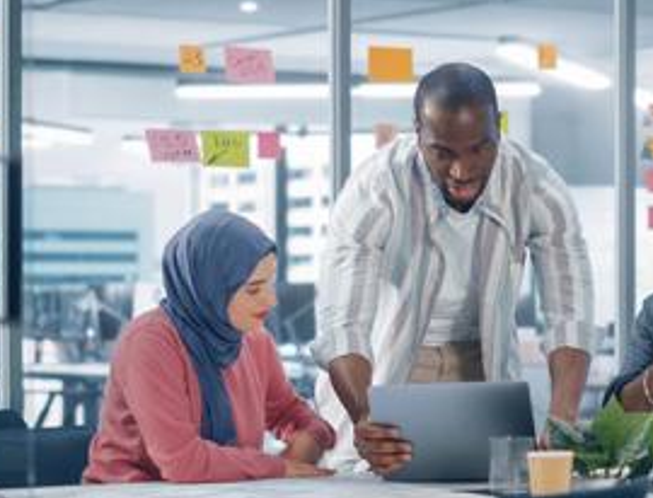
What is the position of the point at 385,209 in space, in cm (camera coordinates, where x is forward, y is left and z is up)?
(513, -13, 9)

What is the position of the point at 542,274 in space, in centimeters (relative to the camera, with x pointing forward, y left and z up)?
(537, -50, -6)

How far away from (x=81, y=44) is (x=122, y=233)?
1.74ft

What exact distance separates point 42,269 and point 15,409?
267 cm

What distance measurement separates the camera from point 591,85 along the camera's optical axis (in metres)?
7.10

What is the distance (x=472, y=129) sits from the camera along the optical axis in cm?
494

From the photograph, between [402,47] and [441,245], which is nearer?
[441,245]

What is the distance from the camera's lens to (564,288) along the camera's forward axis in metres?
5.35

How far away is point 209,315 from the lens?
4.53 m

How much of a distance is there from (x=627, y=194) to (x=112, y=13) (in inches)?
68.3

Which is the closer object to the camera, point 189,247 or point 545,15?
point 189,247

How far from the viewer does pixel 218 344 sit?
4.56 metres

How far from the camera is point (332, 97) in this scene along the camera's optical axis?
654 cm

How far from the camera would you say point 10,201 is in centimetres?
323

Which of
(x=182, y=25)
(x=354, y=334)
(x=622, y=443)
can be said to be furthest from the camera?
(x=182, y=25)

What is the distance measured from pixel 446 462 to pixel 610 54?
2.92 m

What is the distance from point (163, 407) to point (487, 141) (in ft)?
3.35

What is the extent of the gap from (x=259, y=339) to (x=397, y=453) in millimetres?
618

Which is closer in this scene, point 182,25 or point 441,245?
point 441,245

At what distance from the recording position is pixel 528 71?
6993 millimetres

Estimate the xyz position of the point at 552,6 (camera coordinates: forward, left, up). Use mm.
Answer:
(7007, -680, 732)

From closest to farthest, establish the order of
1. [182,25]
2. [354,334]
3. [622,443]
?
[622,443]
[354,334]
[182,25]

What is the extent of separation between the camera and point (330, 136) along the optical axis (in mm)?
6555
